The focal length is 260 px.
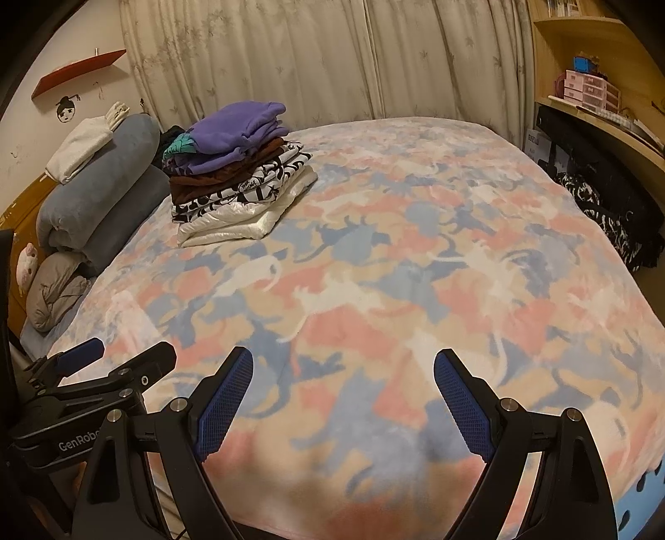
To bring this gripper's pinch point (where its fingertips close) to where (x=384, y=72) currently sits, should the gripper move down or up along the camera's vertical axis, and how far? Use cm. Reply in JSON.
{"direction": "up", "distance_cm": 128.1}

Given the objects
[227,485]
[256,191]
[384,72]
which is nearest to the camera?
[227,485]

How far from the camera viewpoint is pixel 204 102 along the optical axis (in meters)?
1.300

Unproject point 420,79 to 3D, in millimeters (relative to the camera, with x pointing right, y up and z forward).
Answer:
(524, 1225, 1127)

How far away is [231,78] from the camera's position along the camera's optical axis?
118.8 centimetres

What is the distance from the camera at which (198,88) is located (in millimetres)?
1222

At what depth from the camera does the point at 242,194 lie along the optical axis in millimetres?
553

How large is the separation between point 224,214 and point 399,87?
53.79 inches

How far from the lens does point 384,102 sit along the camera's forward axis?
1.288 metres

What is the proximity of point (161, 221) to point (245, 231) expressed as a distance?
55.4 centimetres

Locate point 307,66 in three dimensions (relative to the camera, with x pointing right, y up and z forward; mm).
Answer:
(-166, 1295, 1136)

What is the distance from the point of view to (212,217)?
1.903ft

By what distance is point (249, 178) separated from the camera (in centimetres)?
54.6

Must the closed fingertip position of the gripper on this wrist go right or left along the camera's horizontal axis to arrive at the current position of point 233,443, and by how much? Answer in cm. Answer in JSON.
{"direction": "left", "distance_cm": 12.8}

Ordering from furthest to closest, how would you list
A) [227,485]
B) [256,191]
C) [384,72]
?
[384,72] > [256,191] > [227,485]

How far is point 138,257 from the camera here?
0.670 m

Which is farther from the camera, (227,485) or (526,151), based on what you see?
(526,151)

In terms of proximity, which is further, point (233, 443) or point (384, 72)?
point (384, 72)

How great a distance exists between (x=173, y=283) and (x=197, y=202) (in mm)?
221

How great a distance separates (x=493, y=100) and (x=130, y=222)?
2.101 meters

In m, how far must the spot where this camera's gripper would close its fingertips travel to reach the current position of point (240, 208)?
0.526

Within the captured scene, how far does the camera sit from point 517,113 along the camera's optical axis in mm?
1022

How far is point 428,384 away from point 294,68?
1706 millimetres

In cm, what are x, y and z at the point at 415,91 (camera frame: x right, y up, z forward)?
(50.0, 116.6, 119.5)

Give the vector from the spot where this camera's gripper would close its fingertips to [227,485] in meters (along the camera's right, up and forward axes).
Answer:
(-0.131, -0.211, 0.082)

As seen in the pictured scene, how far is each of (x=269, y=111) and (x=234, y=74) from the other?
3.862ft
